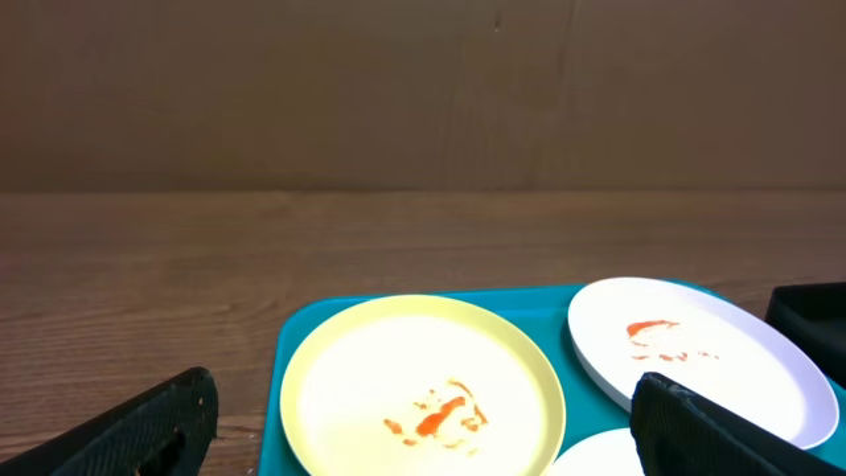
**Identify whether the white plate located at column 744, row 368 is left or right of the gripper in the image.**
Right

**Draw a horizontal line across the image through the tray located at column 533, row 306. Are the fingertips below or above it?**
Below

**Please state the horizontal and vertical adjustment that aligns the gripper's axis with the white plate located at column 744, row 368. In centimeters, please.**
25.9 cm right, 17.3 cm down

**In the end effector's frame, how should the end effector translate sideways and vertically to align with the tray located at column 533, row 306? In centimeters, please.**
10.1 cm right, 16.0 cm down

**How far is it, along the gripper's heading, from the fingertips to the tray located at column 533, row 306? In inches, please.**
Roughly 10.3 in

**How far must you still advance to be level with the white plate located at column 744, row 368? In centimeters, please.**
Roughly 19.3 cm

